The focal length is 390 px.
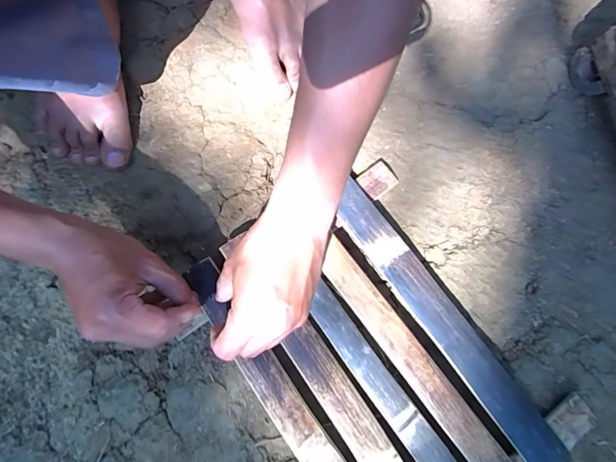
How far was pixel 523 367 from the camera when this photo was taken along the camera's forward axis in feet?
1.385

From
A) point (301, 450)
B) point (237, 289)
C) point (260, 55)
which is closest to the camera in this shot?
point (237, 289)

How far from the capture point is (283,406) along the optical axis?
1.224ft

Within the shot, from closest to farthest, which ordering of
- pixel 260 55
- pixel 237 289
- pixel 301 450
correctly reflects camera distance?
pixel 237 289, pixel 301 450, pixel 260 55

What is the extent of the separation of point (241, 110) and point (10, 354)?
1.189 ft

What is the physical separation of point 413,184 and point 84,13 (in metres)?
0.371

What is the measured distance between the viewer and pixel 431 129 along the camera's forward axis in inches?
18.25

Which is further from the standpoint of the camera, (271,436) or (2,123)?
(2,123)

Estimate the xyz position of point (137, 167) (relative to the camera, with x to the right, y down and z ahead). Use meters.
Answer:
(-0.197, -0.074, 0.435)

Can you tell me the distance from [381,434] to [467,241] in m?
0.218

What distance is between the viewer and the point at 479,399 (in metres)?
0.387

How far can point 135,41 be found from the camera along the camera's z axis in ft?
1.491

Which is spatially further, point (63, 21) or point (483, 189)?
point (483, 189)

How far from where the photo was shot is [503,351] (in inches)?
16.68

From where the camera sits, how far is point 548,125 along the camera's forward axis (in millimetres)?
477

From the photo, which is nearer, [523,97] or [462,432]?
[462,432]

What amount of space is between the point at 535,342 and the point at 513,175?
0.184 metres

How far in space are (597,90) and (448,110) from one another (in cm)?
16.9

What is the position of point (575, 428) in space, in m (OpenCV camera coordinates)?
(0.255, 0.188, 0.398)

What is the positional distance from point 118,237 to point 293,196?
161 millimetres

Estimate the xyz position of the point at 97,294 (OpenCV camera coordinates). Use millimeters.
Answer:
(-165, 49, 298)

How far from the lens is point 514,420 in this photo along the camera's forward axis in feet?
1.262

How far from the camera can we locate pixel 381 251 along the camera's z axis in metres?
0.405
